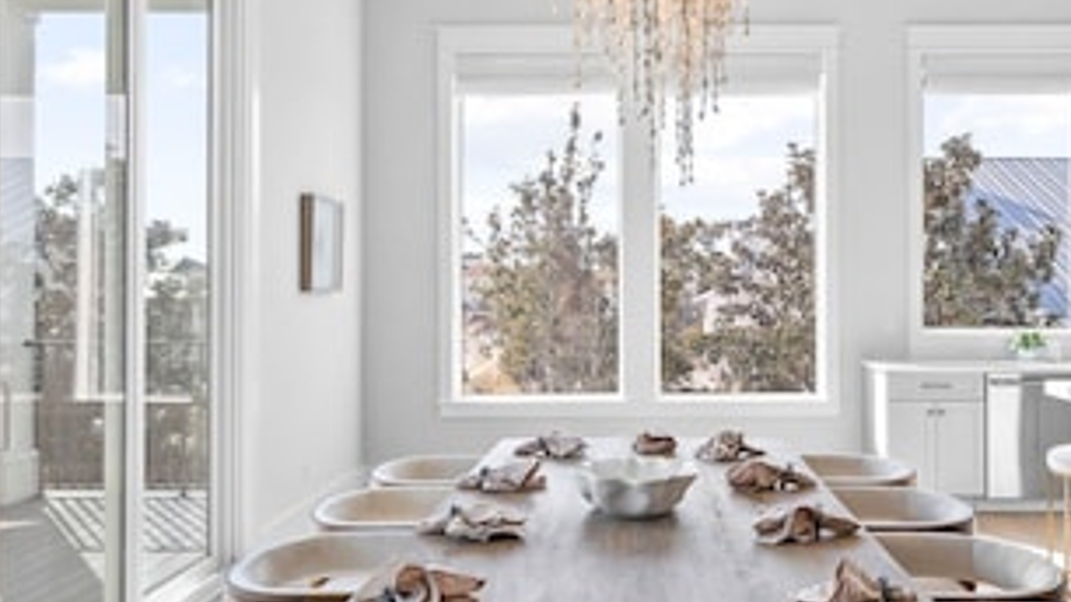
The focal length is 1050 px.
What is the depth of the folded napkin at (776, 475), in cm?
268.9
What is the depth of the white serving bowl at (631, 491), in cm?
236.3
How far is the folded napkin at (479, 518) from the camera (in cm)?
221.2
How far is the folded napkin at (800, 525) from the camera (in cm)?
218.9
